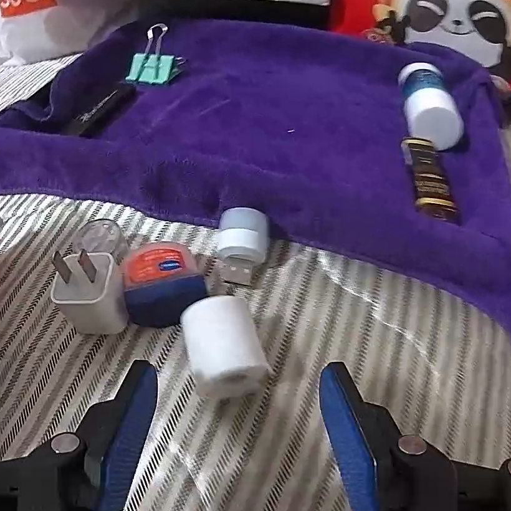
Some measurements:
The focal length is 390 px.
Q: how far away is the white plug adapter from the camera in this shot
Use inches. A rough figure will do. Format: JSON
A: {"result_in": 6}
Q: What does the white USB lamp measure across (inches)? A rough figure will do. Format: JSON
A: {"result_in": 1}
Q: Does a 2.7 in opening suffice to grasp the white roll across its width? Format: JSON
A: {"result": true}
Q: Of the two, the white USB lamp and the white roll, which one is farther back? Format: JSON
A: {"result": "white USB lamp"}
